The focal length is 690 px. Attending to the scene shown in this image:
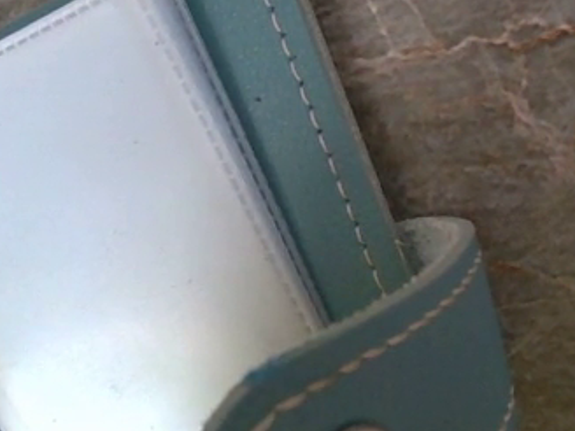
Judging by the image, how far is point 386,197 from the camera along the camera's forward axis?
86 mm

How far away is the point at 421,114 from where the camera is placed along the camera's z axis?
0.265 ft

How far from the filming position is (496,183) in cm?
8.0

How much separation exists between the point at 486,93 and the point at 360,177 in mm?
17

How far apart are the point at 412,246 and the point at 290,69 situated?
0.025 metres

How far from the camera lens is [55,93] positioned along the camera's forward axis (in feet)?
0.288

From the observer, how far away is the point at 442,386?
0.061 meters

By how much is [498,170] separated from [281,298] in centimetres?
3.1

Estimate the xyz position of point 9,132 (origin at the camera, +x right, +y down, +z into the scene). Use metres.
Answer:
(-0.037, -0.011, 0.093)

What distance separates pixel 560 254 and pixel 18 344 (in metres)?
0.079

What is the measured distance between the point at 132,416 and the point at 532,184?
0.214 feet

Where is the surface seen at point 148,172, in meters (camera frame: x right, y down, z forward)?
(-0.017, -0.005, 0.087)

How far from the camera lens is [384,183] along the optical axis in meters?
0.085

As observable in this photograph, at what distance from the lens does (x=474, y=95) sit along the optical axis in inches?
3.05

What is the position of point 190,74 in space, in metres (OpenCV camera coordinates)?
(-0.011, -0.017, 0.080)

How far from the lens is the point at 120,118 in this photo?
86mm

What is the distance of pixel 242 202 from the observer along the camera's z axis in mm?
84

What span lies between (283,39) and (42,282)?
0.051 m
